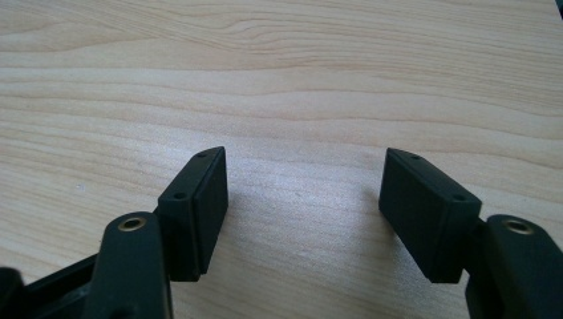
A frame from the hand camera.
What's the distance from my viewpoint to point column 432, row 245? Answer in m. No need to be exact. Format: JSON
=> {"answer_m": 0.07}
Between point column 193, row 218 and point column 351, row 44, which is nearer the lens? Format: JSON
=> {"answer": "point column 193, row 218"}
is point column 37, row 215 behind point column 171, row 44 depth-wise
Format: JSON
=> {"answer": false}
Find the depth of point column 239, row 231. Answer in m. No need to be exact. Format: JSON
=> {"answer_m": 0.11}
